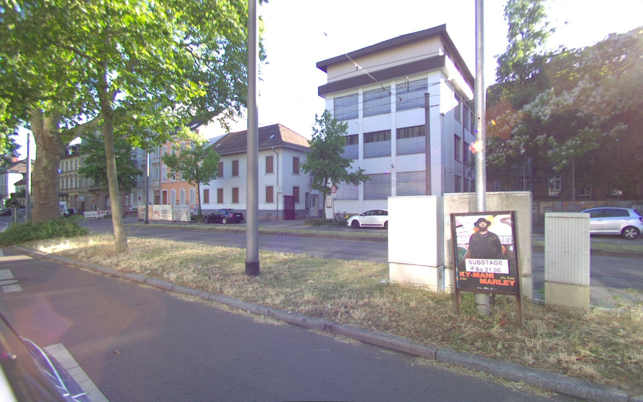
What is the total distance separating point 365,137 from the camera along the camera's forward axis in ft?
101

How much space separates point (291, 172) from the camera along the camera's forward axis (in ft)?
123

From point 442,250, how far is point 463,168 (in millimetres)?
30658

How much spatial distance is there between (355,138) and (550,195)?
24463 millimetres

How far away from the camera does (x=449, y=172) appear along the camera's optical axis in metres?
28.6

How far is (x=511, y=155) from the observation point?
78.9ft

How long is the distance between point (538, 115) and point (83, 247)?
2399 centimetres

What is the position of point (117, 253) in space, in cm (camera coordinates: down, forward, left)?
(140, 893, 532)

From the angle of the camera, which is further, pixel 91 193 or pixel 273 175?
pixel 91 193

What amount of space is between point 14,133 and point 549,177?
48007mm

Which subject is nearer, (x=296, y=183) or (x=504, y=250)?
(x=504, y=250)

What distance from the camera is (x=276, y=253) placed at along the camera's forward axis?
33.0 feet

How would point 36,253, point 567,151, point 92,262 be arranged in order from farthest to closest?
point 567,151 → point 36,253 → point 92,262

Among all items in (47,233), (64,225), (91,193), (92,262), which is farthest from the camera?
(91,193)

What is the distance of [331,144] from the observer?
83.4 feet

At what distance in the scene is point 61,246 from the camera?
10911 mm

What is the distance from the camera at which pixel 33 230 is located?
13.8 meters

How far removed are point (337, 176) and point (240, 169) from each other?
57.8ft

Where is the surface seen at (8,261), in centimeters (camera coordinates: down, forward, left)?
(169, 941, 867)

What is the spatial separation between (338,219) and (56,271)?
67.0 feet

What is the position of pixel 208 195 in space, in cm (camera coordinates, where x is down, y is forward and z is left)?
(-59, 4326, 1401)

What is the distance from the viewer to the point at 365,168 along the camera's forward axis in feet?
99.6

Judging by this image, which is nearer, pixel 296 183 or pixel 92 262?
pixel 92 262
